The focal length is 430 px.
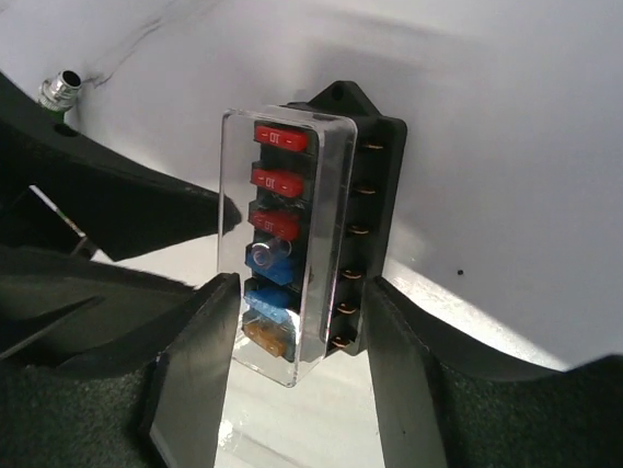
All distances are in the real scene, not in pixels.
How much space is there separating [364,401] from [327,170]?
111 mm

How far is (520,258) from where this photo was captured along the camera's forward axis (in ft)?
0.435

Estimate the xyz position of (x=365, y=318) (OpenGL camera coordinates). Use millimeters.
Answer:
(18, -28, -143)

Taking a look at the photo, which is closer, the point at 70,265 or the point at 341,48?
the point at 70,265

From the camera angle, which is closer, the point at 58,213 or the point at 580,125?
the point at 580,125

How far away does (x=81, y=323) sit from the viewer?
0.141 metres

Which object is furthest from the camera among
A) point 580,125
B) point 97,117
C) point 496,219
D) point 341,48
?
point 97,117

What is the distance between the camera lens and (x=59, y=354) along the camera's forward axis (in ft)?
0.464

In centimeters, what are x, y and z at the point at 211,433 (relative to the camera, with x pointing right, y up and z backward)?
(-2.5, -4.9, -10.6)

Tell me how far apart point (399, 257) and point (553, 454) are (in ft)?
0.393

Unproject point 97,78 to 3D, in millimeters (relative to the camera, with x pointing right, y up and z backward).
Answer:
(-144, 105, -287)

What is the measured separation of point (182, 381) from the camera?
0.080 metres

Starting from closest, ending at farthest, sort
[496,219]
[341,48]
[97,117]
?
[496,219] < [341,48] < [97,117]

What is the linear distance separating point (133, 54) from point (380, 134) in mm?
183

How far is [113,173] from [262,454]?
0.179m

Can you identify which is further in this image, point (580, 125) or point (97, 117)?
point (97, 117)

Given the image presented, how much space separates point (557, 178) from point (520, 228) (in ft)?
0.059

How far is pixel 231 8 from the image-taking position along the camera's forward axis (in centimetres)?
19.1

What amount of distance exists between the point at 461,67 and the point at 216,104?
124 mm

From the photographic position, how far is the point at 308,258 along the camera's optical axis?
0.461ft

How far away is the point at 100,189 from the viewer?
17.7 centimetres

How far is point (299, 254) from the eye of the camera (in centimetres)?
14.5

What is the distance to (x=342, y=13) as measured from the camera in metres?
0.155
